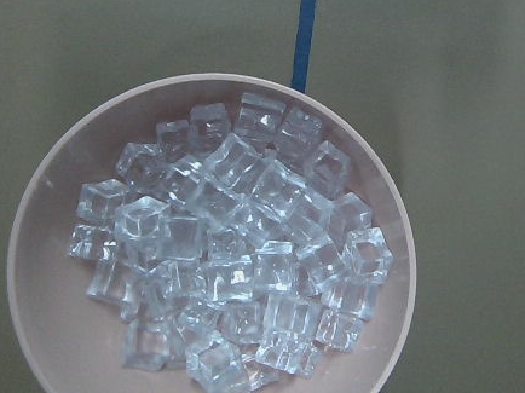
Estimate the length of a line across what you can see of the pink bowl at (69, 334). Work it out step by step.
True span ~ 19.8 cm
Edges: (9, 247), (414, 247)
Span in pixels = 414 - 9 = 405 px
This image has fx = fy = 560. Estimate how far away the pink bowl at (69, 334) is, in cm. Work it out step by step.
Distance = focal length * true span / span in pixels = 560 * 19.8 / 405 = 27.4 cm
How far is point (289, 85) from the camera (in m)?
0.371
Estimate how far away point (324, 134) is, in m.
0.309
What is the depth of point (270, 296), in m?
0.320
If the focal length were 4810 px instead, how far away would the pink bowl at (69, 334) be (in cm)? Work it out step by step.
Distance = focal length * true span / span in pixels = 4810 * 19.8 / 405 = 235.2 cm
